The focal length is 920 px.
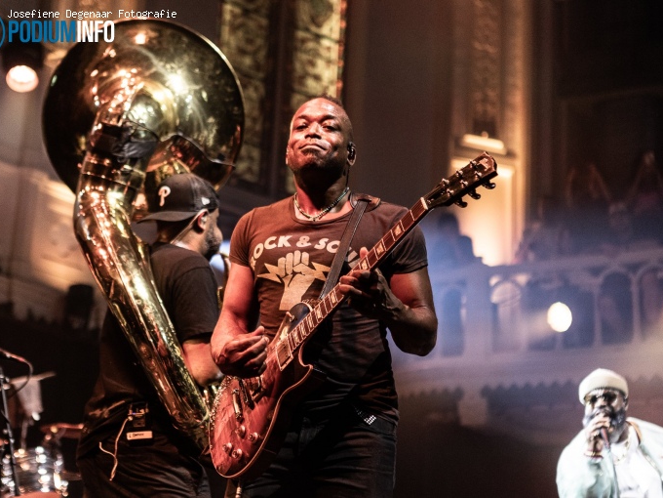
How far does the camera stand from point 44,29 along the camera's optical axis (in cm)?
736

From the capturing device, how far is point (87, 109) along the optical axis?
433cm

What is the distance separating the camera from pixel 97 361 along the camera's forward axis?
7199mm

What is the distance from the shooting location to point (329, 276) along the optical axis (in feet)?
8.13

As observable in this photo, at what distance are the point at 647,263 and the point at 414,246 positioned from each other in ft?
20.1

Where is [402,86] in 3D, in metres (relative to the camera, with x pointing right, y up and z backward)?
(0.71, 1.64, -9.30)

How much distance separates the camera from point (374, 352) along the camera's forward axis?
8.18 ft

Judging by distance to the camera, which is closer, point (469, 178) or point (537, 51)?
point (469, 178)

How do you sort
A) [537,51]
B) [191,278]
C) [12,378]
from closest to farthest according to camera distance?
[191,278] → [12,378] → [537,51]

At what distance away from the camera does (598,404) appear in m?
5.19

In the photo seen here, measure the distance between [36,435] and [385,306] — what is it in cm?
540

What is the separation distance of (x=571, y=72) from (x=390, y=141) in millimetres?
2468

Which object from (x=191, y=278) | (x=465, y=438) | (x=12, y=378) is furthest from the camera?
(x=465, y=438)

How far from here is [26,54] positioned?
7290 millimetres

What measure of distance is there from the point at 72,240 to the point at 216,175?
3556 mm

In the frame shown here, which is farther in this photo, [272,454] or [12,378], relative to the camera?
[12,378]

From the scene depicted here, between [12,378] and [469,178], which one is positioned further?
[12,378]

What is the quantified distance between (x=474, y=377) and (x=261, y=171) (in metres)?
3.05

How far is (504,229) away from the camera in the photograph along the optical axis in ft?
29.5

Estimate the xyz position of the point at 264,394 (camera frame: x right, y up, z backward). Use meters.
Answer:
(-0.18, -0.38, -2.42)

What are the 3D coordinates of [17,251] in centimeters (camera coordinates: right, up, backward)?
(-248, -2, -723)

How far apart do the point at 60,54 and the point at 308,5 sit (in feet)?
10.9

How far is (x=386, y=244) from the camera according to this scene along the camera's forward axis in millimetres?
2338
